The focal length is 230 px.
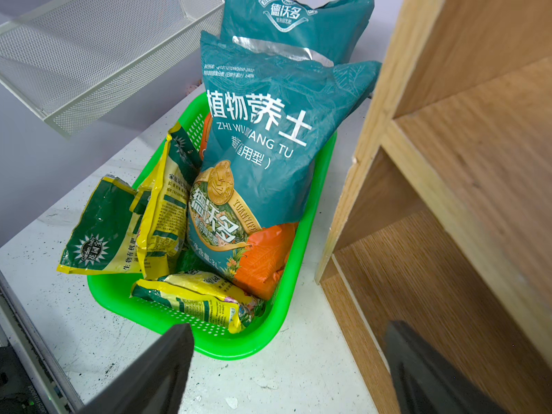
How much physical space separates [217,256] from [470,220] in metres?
0.286

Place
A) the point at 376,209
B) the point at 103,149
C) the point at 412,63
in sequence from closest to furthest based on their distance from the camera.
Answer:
the point at 412,63
the point at 376,209
the point at 103,149

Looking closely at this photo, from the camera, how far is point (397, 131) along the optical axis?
0.076m

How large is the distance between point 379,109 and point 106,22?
52.4cm

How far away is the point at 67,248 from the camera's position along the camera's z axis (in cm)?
27.2

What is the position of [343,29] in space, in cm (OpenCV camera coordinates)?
(9.5, -23.1, 31.5)

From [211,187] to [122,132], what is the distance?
380 mm

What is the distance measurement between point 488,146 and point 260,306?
0.304 meters

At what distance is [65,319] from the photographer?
0.379 metres

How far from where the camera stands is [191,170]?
33.9 cm

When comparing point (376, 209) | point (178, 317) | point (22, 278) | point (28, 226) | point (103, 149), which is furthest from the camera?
point (103, 149)

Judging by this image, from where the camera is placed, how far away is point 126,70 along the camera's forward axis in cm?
35.3

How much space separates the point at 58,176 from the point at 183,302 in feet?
1.323

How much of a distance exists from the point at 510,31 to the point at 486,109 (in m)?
0.020

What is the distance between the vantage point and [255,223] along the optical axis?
27.3 cm

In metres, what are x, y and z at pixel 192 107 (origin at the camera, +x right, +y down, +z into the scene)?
(-0.153, -0.172, 0.433)

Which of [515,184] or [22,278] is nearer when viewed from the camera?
[515,184]

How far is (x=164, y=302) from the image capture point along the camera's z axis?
29.7 centimetres

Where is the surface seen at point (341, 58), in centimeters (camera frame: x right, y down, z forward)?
(9.6, -20.3, 33.3)

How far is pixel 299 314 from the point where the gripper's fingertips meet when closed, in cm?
27.8

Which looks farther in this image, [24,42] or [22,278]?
[22,278]

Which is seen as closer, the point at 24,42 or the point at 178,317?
the point at 178,317

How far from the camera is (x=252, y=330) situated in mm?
282

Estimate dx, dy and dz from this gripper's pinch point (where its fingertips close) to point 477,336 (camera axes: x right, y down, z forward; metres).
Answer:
(0.153, 0.046, 0.080)

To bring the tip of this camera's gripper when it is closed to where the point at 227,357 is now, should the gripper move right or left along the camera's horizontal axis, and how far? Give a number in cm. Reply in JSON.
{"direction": "left", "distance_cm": 5.6}

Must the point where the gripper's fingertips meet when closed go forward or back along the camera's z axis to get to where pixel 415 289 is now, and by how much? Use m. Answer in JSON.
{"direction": "forward", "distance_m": 0.098}

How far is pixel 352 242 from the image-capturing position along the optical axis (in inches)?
8.41
